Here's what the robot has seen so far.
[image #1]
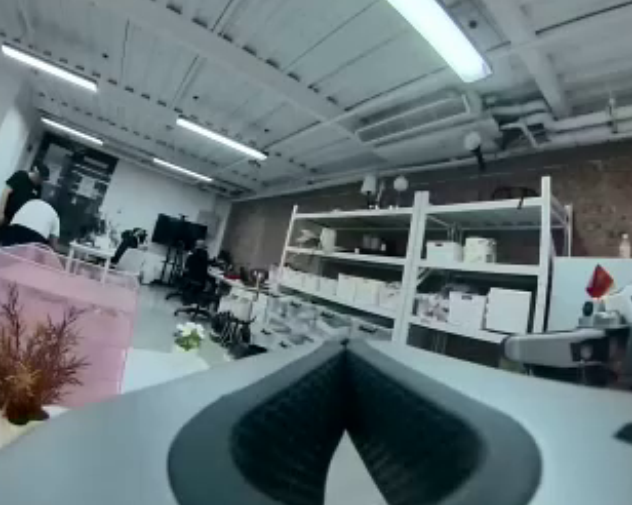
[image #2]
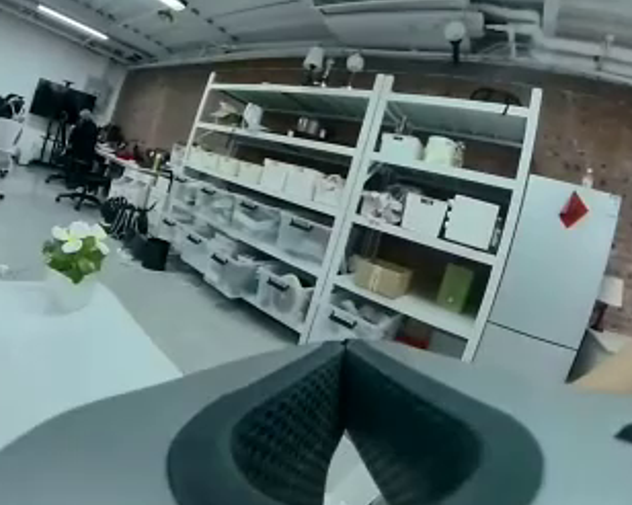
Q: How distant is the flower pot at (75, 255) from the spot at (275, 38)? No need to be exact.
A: 12 feet
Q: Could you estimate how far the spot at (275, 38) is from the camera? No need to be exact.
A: 11 feet
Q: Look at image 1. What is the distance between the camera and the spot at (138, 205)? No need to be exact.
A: 18 feet
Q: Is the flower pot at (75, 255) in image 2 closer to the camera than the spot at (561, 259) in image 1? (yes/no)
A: yes
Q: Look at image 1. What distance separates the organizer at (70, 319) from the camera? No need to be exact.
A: 2 feet
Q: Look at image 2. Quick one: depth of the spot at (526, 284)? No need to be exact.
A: 5 feet
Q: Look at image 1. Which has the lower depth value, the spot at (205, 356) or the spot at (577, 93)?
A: the spot at (577, 93)
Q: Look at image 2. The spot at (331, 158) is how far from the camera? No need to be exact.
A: 9 feet
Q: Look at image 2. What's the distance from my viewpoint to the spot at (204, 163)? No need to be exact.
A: 9 feet
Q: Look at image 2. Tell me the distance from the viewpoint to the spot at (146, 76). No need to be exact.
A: 16 feet
